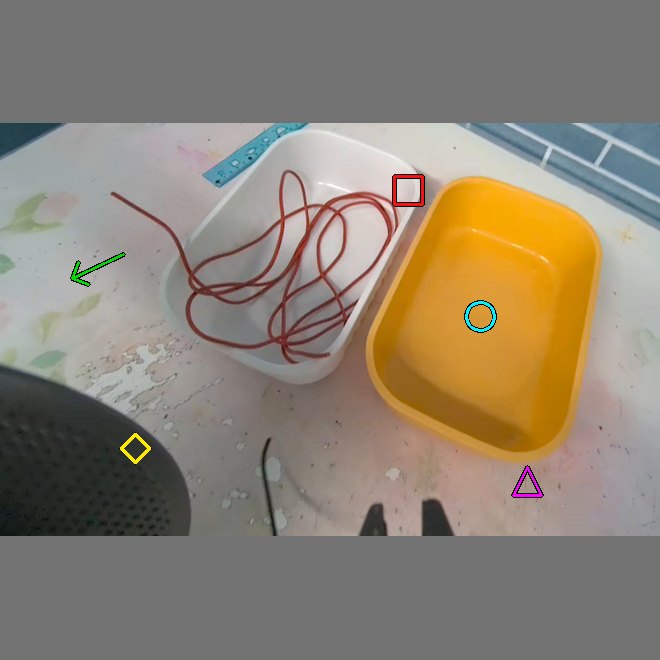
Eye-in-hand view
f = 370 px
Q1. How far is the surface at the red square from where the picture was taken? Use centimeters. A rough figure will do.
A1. about 37 centimeters

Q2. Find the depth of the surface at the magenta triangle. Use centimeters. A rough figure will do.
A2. about 29 centimeters

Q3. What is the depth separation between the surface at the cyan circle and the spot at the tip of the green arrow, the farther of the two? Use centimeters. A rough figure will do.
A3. about 7 centimeters

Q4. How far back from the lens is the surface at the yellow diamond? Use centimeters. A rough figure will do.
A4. about 14 centimeters

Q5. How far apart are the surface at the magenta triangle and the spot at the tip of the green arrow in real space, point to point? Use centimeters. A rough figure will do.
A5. about 47 centimeters

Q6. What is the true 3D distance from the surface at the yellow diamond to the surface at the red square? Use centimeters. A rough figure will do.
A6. about 32 centimeters

